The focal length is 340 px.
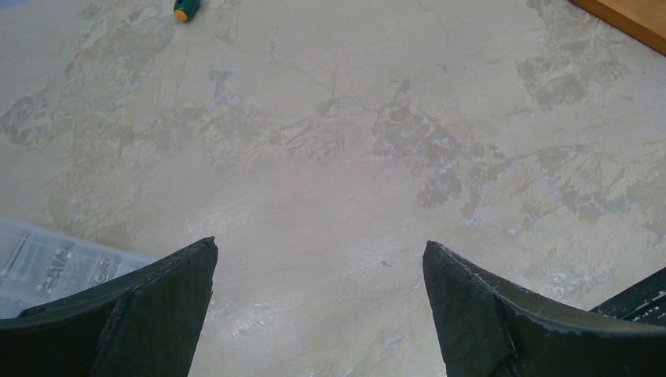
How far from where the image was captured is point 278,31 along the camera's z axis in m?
0.471

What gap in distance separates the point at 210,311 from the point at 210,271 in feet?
0.849

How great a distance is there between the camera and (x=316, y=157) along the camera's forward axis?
1.355ft

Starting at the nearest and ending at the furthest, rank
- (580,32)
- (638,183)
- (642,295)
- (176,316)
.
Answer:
(176,316) < (642,295) < (638,183) < (580,32)

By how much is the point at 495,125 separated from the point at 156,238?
43.3 centimetres

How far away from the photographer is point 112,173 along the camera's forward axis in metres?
0.408

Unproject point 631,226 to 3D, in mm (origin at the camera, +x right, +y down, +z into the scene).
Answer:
(340, 41, 386)

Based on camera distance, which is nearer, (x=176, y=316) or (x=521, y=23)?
(x=176, y=316)

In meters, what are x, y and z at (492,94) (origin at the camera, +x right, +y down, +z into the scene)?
(0.202, -0.126, 0.438)

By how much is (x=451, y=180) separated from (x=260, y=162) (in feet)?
0.759

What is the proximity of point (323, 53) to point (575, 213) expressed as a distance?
0.373m

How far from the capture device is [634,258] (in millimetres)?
376

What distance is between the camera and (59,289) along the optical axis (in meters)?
0.327

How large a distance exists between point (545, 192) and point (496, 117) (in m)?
0.110

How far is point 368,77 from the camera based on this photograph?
44.7cm

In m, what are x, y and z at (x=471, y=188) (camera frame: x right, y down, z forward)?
(0.159, -0.003, 0.400)

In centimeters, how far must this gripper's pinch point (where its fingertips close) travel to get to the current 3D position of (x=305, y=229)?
24.1

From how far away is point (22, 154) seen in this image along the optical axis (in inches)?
16.40

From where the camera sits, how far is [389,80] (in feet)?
1.462

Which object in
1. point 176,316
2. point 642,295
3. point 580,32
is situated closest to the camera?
point 176,316

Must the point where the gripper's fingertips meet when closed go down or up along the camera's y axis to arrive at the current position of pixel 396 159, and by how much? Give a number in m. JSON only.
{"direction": "up", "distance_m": 0.063}

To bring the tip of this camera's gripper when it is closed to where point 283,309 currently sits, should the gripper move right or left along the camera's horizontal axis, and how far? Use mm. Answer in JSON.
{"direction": "left", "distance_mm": 50}

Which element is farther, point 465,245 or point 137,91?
point 137,91

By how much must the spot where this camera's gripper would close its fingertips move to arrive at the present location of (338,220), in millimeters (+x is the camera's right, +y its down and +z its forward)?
(8, 9, 242)

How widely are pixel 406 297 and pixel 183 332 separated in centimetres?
29.0

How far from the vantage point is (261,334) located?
1.162ft

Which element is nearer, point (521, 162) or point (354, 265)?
point (354, 265)
